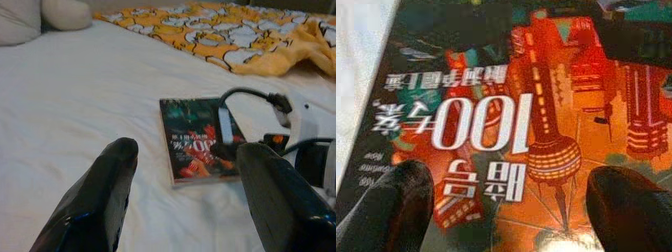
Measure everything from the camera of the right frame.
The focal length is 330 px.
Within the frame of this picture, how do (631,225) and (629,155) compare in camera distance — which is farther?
(629,155)

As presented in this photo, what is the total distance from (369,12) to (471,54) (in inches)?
4.93

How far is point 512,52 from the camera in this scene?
0.15 m

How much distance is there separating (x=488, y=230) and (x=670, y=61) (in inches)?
3.42

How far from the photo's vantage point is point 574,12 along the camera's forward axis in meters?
0.14

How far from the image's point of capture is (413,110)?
15.4cm

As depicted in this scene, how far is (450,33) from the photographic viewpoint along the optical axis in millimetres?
167

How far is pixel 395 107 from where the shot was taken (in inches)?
6.26

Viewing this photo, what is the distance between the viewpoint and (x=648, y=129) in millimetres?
113

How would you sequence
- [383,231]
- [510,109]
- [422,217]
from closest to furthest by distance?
[383,231], [422,217], [510,109]

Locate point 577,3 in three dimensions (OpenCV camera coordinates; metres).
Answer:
(0.031, -0.051, 0.145)

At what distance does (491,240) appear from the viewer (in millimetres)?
116

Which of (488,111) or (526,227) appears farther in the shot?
(488,111)

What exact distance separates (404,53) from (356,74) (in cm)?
5.6

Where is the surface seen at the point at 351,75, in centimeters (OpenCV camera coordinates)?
(-9.8, -3.2, 21.1)

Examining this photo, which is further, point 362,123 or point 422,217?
point 362,123

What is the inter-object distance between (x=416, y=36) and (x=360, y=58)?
0.206 ft

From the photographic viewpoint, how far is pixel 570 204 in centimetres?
11.1

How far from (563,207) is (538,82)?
5.2cm

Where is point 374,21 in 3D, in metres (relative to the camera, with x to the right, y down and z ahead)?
(-0.089, -0.072, 0.229)

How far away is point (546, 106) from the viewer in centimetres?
13.0

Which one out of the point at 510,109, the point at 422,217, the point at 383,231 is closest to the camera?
the point at 383,231
